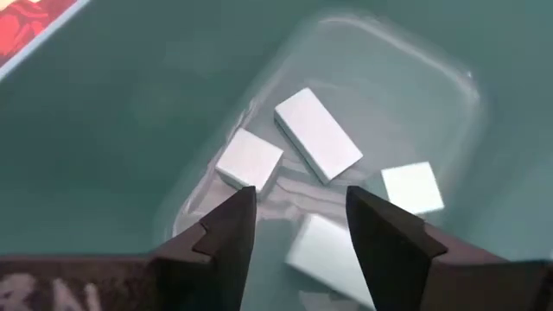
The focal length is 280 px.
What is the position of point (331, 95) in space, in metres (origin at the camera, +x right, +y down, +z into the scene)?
(0.043, -0.044, 0.213)

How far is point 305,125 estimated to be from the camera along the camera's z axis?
185mm

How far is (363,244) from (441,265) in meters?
0.036

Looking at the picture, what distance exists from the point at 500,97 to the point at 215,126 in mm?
205

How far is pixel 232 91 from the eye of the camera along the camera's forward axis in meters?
0.184

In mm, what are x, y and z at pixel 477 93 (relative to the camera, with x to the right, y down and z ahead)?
(159, -47, 217)

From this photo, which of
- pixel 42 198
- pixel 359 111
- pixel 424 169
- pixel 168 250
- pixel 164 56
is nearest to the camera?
pixel 168 250

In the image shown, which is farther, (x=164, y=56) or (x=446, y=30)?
(x=446, y=30)

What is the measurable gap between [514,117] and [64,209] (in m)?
0.260

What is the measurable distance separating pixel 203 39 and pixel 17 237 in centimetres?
10.7

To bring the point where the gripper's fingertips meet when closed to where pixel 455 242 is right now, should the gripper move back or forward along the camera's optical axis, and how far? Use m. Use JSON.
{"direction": "back", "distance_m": 0.044}

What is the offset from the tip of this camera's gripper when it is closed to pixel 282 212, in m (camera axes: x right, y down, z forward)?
(-0.006, 0.020, 0.074)

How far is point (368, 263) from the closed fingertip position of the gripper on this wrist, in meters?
0.033

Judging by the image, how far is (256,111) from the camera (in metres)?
0.204

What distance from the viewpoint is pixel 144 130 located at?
0.426 feet

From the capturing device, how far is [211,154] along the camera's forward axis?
0.190 meters

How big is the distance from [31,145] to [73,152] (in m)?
0.015

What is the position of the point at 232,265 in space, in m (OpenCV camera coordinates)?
(-0.012, 0.030, 0.075)

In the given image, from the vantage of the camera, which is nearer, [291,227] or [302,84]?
[291,227]

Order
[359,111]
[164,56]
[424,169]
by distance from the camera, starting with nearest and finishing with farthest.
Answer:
[164,56]
[424,169]
[359,111]

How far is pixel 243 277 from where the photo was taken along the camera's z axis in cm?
9.0

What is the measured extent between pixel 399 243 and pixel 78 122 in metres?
0.110

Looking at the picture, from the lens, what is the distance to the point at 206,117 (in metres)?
0.171

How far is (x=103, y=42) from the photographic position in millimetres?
93

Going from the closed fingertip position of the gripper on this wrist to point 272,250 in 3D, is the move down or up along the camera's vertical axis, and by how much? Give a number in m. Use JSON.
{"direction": "down", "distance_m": 0.043}

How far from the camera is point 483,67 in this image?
0.209 m
